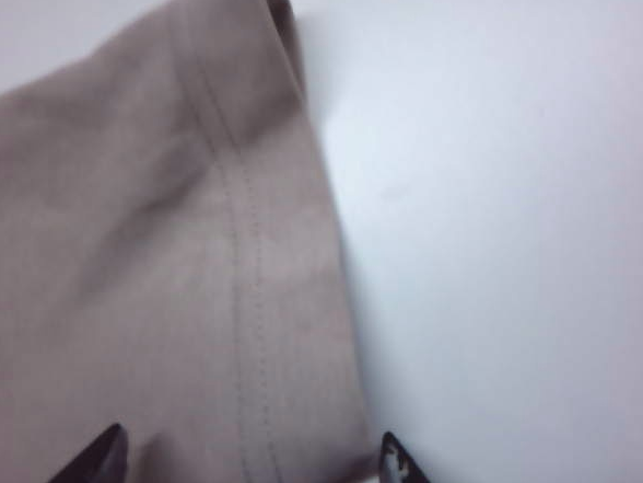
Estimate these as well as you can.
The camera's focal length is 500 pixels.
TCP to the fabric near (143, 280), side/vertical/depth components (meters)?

Left 0.034 m, then up 0.003 m, then forward 0.048 m

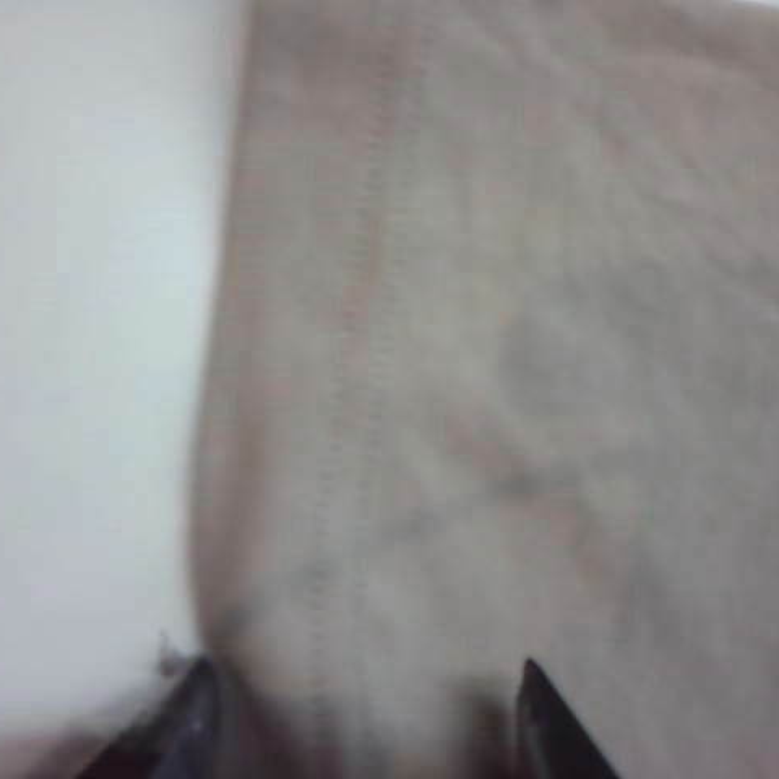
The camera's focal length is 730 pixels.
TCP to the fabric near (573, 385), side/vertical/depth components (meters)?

Right 0.032 m, then up 0.020 m, then forward 0.044 m

